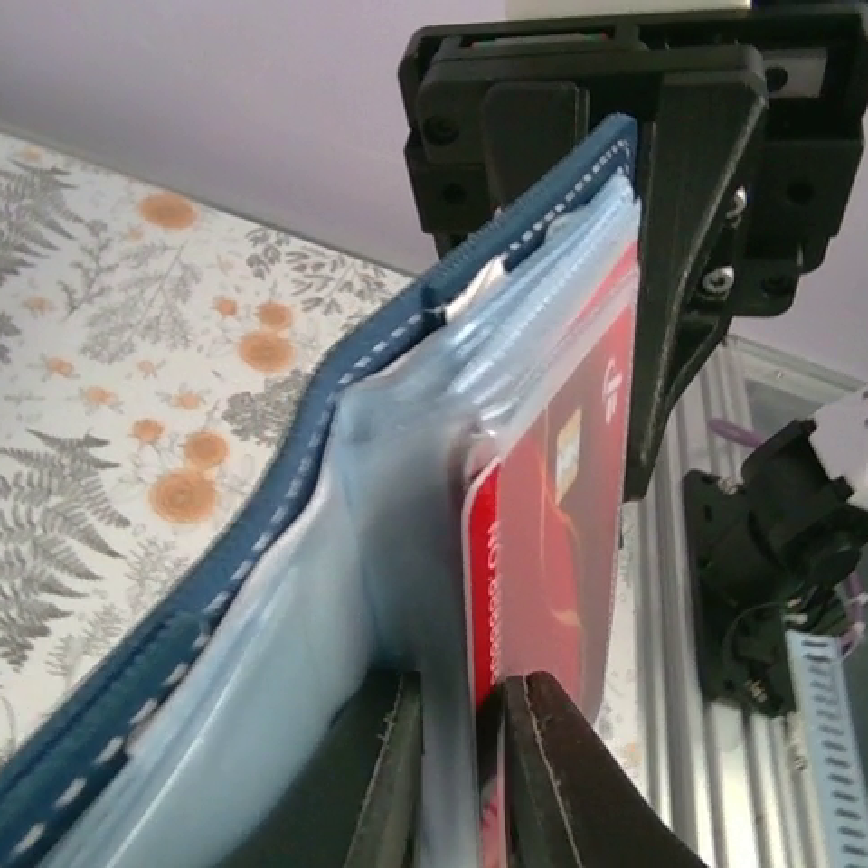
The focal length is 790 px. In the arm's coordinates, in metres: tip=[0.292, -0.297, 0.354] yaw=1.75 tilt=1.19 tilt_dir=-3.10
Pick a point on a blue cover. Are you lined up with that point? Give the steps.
Blue cover: pixel (33, 796)
Spot straight below the gripper: below the picture
Offset right in the picture ≈ -0.039 m
Offset up in the picture ≈ -0.021 m (measured parallel to the ground, though from here the point appears above the landing spot)
Picture right, in the arm's axes = (cos(yaw), sin(yaw)) = (cos(1.75), sin(1.75)) = (-0.178, 0.984)
Picture up, in the arm's axes = (-sin(yaw), cos(yaw)) = (-0.984, -0.178)
Move = offset right × picture right + offset up × picture up = -0.039 × (-0.178, 0.984) + (-0.021) × (-0.984, -0.178) = (0.028, -0.035) m
Goal = tip + move = (0.292, -0.297) + (0.028, -0.035) = (0.320, -0.332) m
Distance to move = √(0.028² + (-0.035)²) = 0.045 m
Lined up (within 0.02 m)? 0.045 ≥ 0.02, so no
